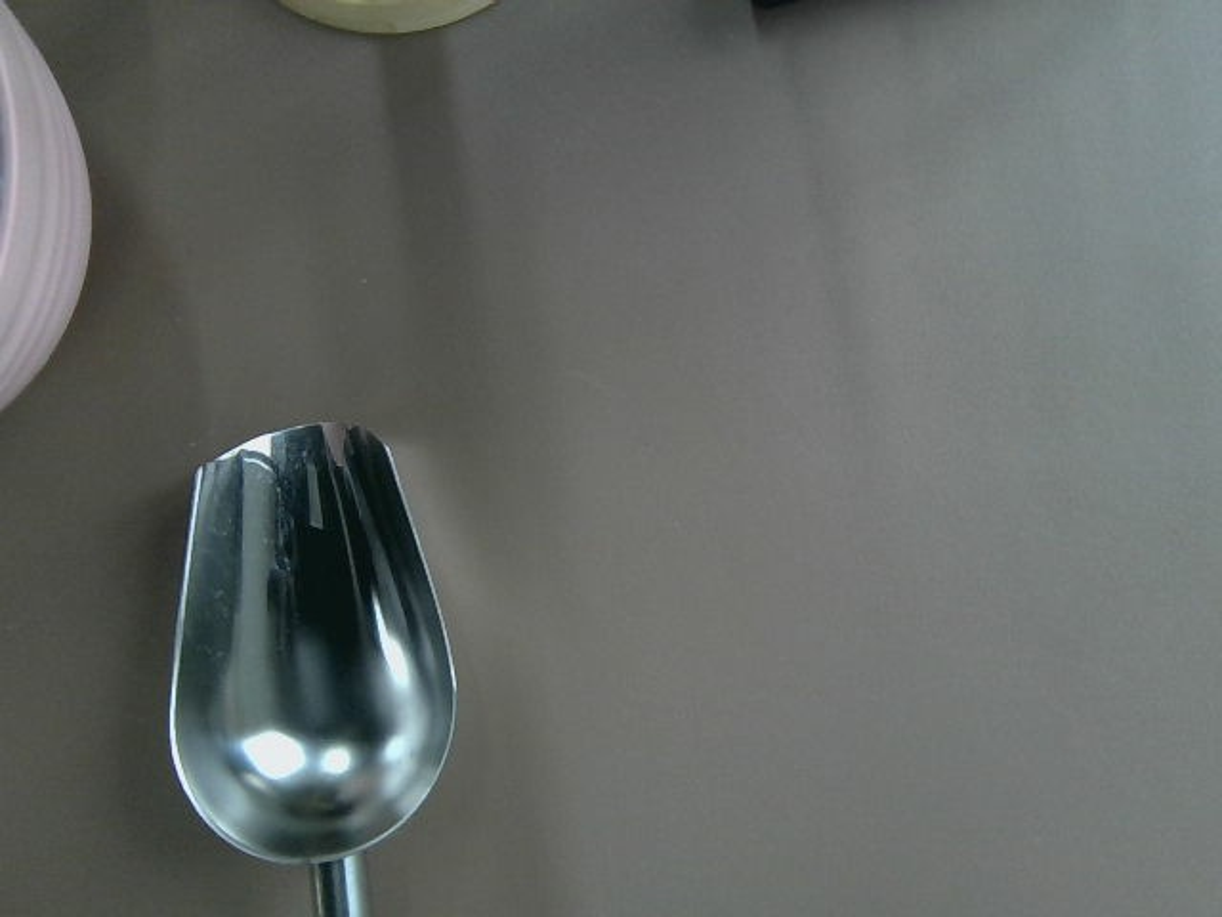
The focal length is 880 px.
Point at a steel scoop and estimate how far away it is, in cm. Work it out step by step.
Pixel: (316, 629)
Edges: (313, 425), (313, 872)
Apparent size = 872 - 425 = 447 px
Actual size ≈ 15.1 cm
Distance from the camera = focal length × actual size / apparent size = 880 × 15.1 / 447 = 29.7 cm
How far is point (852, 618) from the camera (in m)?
0.33
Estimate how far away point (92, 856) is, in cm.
33.6
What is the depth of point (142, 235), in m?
0.33
